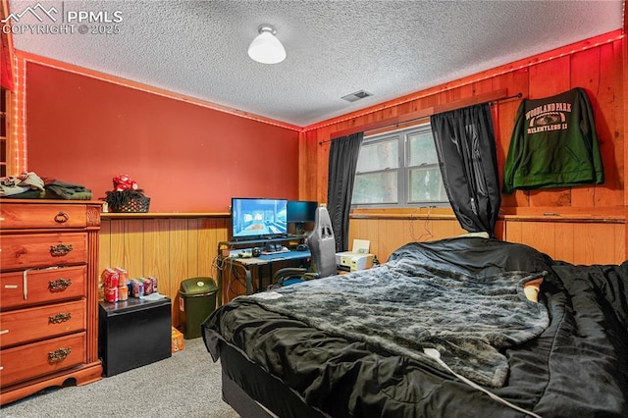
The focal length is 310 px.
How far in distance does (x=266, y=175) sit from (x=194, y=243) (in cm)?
128

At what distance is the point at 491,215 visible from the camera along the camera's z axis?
261cm

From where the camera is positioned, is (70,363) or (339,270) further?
(339,270)

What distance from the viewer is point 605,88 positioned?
2.21 meters

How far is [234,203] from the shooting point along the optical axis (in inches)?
126

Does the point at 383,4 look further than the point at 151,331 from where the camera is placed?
No

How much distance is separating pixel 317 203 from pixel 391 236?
1.13 m

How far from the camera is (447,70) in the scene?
2.74 meters

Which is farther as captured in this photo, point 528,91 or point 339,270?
point 339,270

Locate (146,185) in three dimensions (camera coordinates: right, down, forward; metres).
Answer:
(-1.63, -0.22, 3.01)

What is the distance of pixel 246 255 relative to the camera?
3250mm

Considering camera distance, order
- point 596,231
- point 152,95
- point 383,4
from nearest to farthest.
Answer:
point 383,4 → point 596,231 → point 152,95

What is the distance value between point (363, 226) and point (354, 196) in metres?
0.46

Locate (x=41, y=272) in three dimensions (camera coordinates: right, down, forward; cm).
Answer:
(-174, 41, 198)

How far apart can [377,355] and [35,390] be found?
7.26 ft

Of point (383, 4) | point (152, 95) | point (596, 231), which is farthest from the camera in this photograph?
point (152, 95)

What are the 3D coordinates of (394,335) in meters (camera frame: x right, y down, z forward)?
(0.32, 0.50, 1.21)

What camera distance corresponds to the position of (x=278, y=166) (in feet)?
13.7

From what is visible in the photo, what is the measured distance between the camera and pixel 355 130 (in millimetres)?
3754

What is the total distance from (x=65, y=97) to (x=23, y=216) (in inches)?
47.3

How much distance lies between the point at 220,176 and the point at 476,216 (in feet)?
8.78

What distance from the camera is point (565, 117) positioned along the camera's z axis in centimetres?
230

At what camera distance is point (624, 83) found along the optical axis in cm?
204
